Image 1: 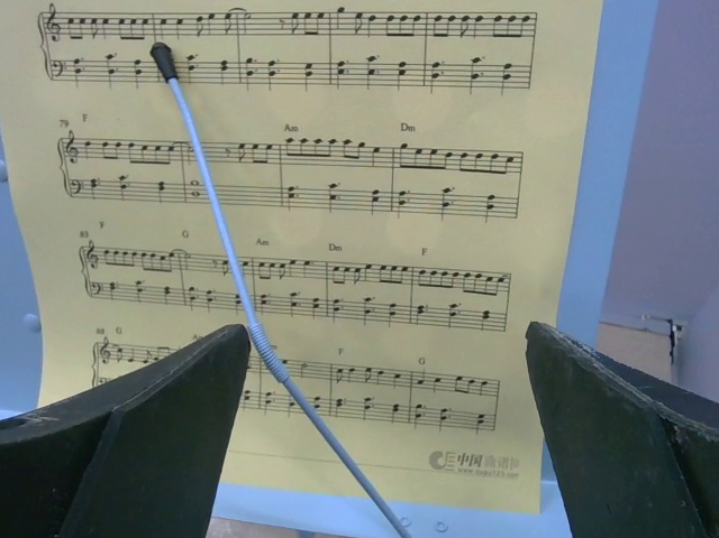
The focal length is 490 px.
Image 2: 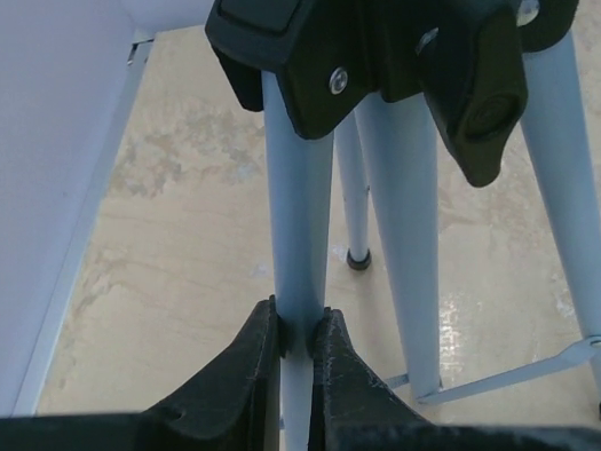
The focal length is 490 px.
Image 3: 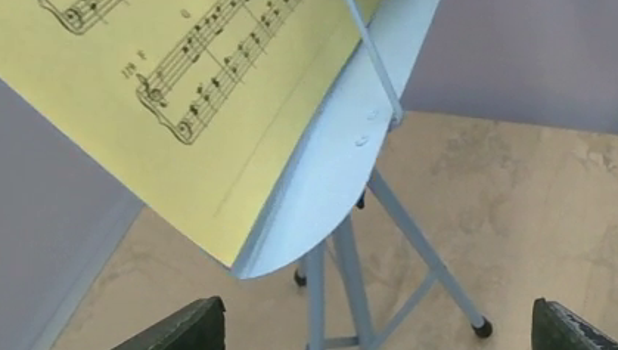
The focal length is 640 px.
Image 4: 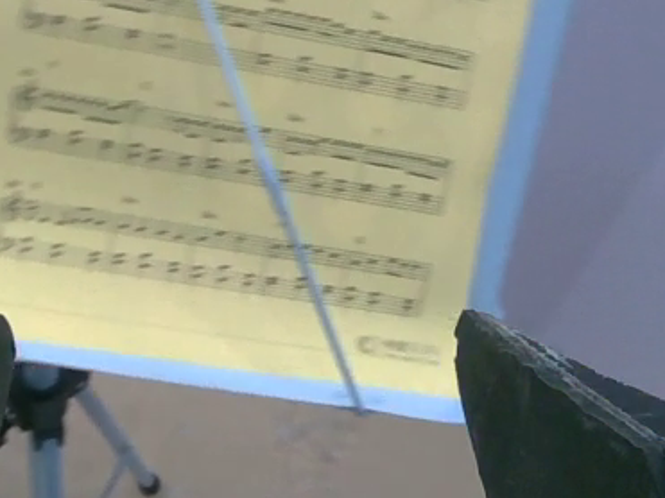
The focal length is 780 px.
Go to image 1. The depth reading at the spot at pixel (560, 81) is 0.150 m.
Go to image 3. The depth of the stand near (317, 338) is 0.514 m.
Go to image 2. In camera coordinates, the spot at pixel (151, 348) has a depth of 0.409 m.
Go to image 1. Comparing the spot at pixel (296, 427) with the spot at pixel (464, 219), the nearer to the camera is the spot at pixel (464, 219).
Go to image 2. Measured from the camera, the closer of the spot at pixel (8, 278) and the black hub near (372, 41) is the black hub near (372, 41).
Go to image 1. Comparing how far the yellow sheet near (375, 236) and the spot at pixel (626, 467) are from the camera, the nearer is the spot at pixel (626, 467).
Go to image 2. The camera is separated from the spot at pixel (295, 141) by 0.117 m.
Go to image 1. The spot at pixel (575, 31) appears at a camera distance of 0.146 m.
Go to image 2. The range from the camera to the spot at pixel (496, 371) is 0.329 m.
